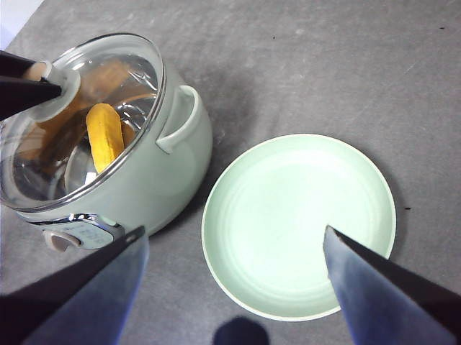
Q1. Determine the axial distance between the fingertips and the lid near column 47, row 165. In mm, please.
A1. ~296 millimetres

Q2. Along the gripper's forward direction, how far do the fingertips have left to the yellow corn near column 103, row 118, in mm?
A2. ~311 millimetres

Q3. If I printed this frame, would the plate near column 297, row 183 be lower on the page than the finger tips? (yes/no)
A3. no

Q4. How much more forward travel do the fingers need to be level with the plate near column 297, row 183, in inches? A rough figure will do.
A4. ~9 inches

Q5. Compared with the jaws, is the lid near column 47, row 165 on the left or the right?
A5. left

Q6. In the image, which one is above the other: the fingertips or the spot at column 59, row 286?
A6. the fingertips

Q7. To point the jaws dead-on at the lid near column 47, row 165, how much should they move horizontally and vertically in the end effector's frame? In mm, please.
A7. left: 252 millimetres / down: 78 millimetres

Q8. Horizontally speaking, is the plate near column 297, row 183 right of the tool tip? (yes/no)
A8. yes

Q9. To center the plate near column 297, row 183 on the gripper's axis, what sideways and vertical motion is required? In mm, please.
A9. right: 70 millimetres / down: 75 millimetres

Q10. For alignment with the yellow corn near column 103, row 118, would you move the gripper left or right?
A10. left

